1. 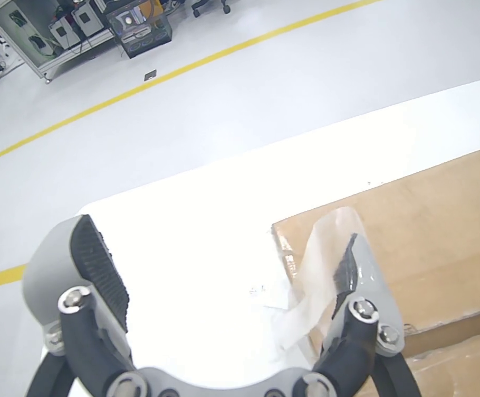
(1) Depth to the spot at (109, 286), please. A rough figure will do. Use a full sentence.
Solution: The distance between the lens and the spot at (109, 286) is 10 centimetres.
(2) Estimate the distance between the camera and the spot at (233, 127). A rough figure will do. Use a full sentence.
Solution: The estimated depth of the spot at (233, 127) from the camera is 154 centimetres.
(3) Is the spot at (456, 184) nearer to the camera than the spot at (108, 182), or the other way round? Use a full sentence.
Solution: In this photo, of the spot at (108, 182) and the spot at (456, 184), the one closer to the camera is the spot at (456, 184).
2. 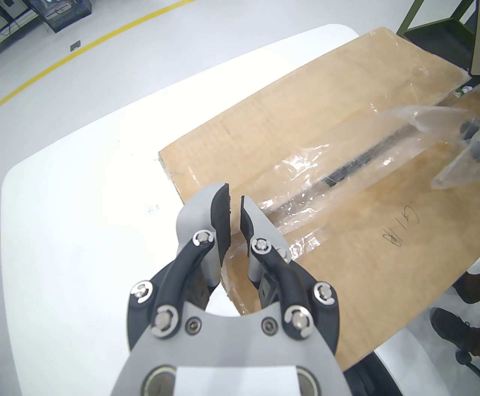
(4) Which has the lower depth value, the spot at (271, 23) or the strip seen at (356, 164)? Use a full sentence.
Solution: For the spot at (271, 23) versus the strip seen at (356, 164), closer to the camera is the strip seen at (356, 164).
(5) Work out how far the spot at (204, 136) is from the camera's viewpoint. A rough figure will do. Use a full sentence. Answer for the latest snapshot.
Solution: The estimated depth of the spot at (204, 136) from the camera is 18 centimetres.
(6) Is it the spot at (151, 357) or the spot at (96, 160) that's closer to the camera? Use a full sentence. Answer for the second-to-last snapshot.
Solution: Out of the spot at (151, 357) and the spot at (96, 160), closest to the camera is the spot at (151, 357).
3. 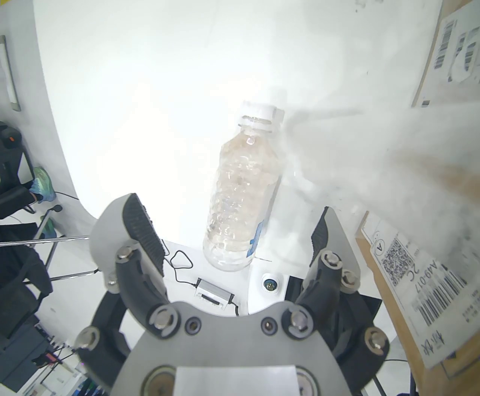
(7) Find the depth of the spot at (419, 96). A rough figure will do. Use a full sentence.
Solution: In camera coordinates, the spot at (419, 96) has a depth of 14 centimetres.
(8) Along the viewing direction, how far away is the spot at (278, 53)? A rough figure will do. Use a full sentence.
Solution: Relative to the camera, the spot at (278, 53) sits at a depth of 16 centimetres.
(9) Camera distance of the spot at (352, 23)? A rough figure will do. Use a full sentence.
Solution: Along the camera's viewing axis, the spot at (352, 23) is 13 centimetres out.
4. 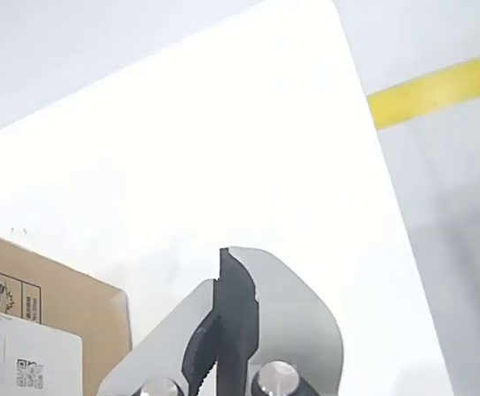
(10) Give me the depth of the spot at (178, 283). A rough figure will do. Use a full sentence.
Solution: The range from the camera to the spot at (178, 283) is 35 centimetres.
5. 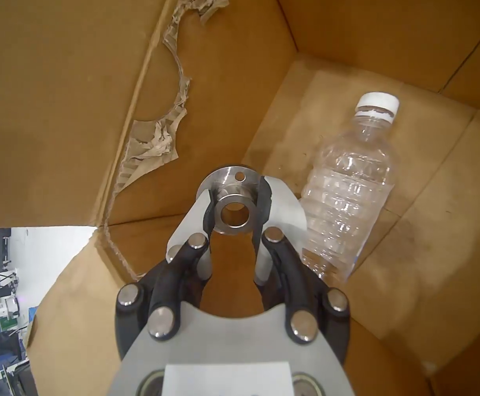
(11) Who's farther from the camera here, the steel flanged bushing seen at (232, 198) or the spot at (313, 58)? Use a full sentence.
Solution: Ranking the steel flanged bushing seen at (232, 198) and the spot at (313, 58) by depth, the farther comes out as the spot at (313, 58).
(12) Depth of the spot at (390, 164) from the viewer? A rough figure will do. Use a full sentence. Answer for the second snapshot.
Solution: The distance from the camera to the spot at (390, 164) is 15 centimetres.
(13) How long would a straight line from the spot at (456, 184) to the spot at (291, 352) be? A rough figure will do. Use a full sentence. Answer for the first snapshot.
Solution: A straight line from the spot at (456, 184) to the spot at (291, 352) would be 26 centimetres long.
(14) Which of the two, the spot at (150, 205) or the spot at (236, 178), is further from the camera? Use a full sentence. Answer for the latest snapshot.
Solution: Between the spot at (236, 178) and the spot at (150, 205), the one that lies farther from the camera is the spot at (150, 205).
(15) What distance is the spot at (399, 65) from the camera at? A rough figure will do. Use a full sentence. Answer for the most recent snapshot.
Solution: Along the camera's viewing axis, the spot at (399, 65) is 14 centimetres out.
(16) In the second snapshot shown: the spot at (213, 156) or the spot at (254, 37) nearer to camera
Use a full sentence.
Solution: Measured from the camera, the closer of the spot at (213, 156) and the spot at (254, 37) is the spot at (213, 156).
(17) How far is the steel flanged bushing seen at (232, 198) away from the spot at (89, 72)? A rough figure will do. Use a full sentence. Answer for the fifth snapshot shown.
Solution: Taking depth into account, the steel flanged bushing seen at (232, 198) and the spot at (89, 72) are 10 centimetres apart.
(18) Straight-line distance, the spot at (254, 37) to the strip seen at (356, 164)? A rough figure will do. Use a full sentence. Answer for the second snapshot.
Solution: As the crow flies, the spot at (254, 37) to the strip seen at (356, 164) is 165 centimetres.
